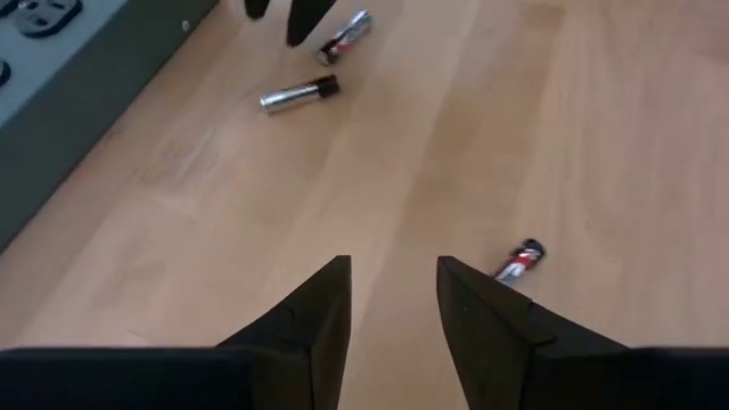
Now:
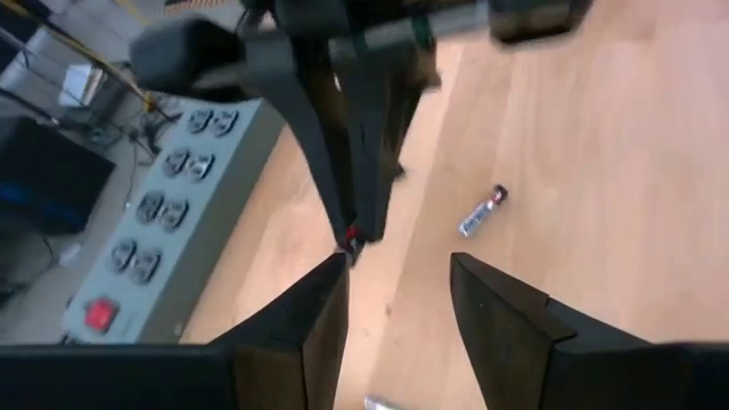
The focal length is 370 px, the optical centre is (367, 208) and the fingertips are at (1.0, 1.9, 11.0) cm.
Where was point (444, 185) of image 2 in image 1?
[436, 215]
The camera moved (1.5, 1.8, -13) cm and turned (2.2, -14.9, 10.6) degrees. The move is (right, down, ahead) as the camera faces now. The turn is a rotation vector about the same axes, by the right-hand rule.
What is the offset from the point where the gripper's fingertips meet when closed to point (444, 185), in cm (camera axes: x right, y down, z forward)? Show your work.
In image 1: (436, 215)
Lens distortion: small
Corrected for the turn = (436, 215) rotated by (-2.2, 14.9, -10.6) degrees = (544, 207)
Disparity in x = 544 − 444 = 100 px
Pixels from centre = 544 − 367 = 177 px
Depth = (focal length × move right − pixels from centre × move ahead) ÷ disparity = (370 × 1.5 − 177 × (-13)) ÷ 100 = (555 − (-2301)) ÷ 100 = 2856 ÷ 100 = 28.6 cm
Right of the camera = (x − centre x) × depth ÷ focal length = (444 − 367) × 28.6 ÷ 370 = 6.0 cm
Down from the camera = (y − centre y) × depth ÷ focal length = (185 − 208) × 28.6 ÷ 370 = -1.8 cm
Offset = (right, down, depth) − fingertips = (6.0, -1.8, 28.6) − (1.0, 1.9, 11.0) = (5.0, -3.7, 17.6) cm
Between the fingers? no
